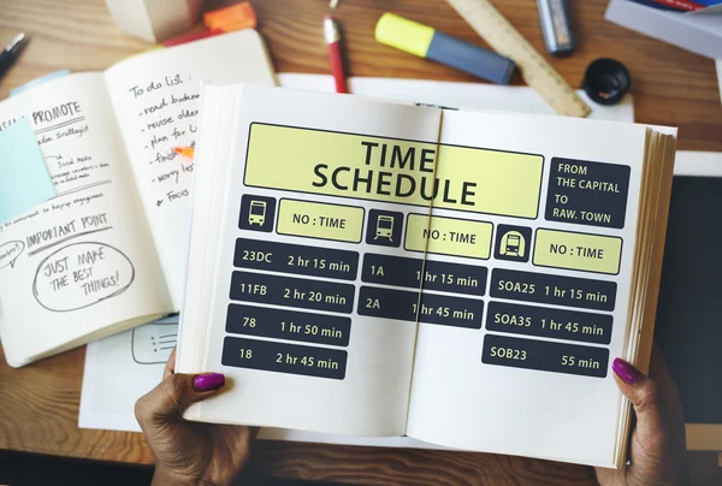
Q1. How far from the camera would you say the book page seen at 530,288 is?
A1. 50.9 cm

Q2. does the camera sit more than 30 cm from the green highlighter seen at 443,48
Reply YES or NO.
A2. YES

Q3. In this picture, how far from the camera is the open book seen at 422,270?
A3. 50.8 cm

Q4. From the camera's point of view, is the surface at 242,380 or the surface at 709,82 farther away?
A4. the surface at 709,82

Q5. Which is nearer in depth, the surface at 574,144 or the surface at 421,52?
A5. the surface at 574,144

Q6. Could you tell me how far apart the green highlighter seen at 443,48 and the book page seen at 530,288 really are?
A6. 20.8 cm

